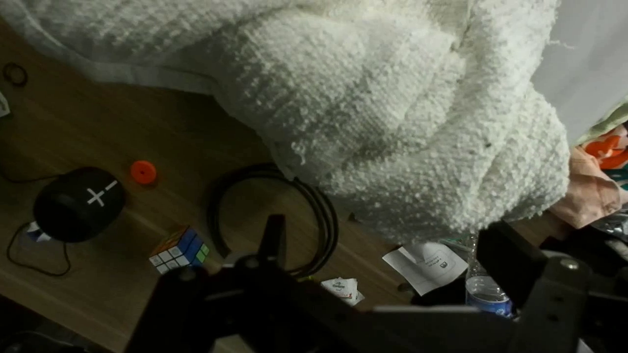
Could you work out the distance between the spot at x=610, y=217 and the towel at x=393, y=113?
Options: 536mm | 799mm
536mm
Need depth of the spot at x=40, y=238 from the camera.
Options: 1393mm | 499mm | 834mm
499mm
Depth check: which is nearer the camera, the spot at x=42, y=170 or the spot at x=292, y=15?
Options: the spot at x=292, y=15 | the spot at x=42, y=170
the spot at x=292, y=15
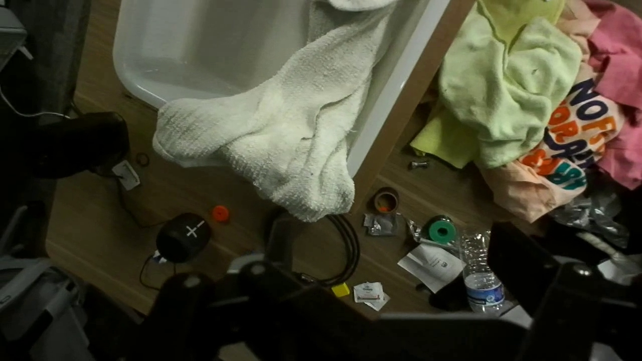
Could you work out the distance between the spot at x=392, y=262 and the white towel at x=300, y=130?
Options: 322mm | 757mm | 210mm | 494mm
494mm
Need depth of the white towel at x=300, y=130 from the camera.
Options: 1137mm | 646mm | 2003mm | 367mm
367mm
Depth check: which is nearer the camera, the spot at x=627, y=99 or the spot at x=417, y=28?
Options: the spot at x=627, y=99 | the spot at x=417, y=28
the spot at x=417, y=28
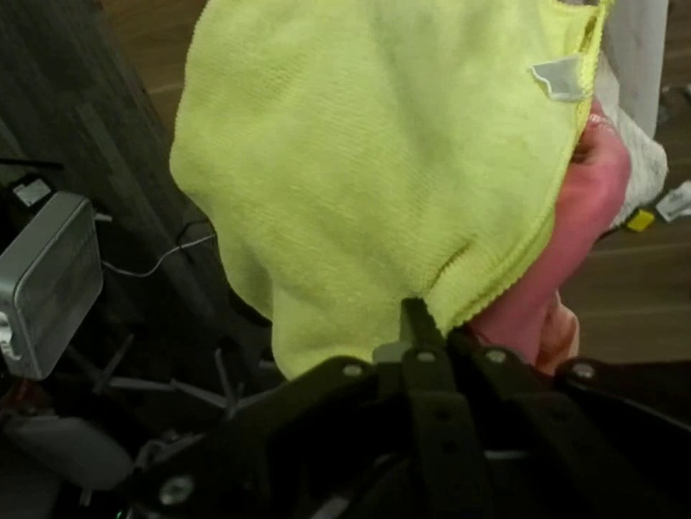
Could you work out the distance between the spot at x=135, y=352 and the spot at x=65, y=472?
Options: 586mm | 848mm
586mm
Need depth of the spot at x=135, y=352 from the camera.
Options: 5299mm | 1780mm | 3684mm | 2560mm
2560mm
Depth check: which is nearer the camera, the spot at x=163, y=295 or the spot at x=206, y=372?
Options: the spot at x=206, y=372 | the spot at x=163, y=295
the spot at x=163, y=295
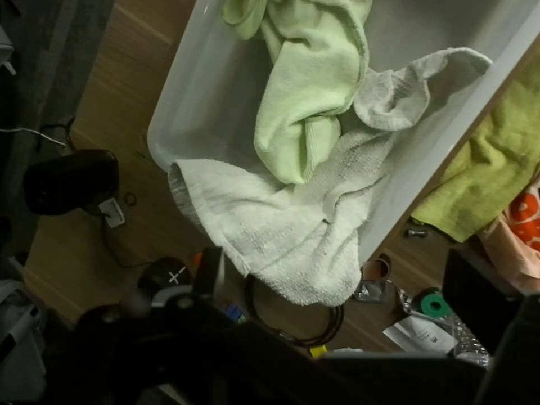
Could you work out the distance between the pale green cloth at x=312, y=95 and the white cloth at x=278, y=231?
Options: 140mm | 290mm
140mm
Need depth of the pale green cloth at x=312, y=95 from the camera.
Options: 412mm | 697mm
412mm
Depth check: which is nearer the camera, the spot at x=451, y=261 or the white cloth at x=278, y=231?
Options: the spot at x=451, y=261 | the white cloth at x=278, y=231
the spot at x=451, y=261
